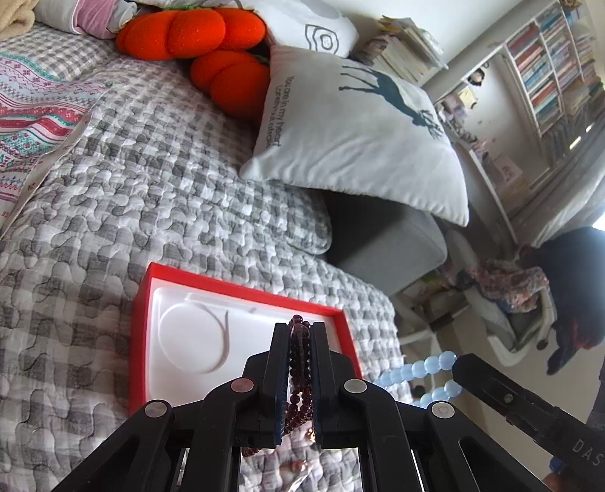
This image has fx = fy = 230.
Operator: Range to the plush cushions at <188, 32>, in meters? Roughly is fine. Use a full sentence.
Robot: Along the camera's viewing axis, the plush cushions at <188, 32> is 0.38 meters out.
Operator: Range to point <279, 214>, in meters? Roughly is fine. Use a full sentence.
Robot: Along the camera's viewing axis, point <279, 214> is 0.42 meters out.
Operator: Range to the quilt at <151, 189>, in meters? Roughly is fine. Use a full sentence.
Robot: Along the camera's viewing axis, the quilt at <151, 189> is 0.26 meters out.
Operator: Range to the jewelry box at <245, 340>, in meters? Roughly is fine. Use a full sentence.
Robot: Along the camera's viewing axis, the jewelry box at <245, 340> is 0.20 meters out.
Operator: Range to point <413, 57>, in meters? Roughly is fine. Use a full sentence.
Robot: Along the camera's viewing axis, point <413, 57> is 0.66 meters out.
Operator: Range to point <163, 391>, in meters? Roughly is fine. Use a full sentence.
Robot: Along the camera's viewing axis, point <163, 391> is 0.13 meters out.
